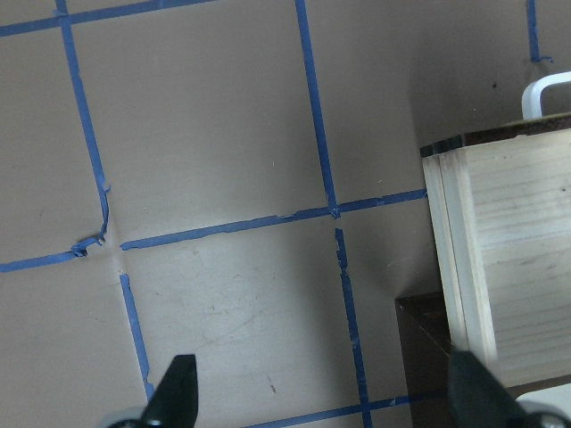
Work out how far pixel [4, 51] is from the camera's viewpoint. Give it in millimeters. Somewhere near 421mm.
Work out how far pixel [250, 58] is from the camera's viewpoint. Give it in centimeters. 43.4cm or so.
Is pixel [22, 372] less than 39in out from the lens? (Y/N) Y
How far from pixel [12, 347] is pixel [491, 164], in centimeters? The distance is about 52.3cm.
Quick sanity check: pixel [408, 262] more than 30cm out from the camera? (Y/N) Y
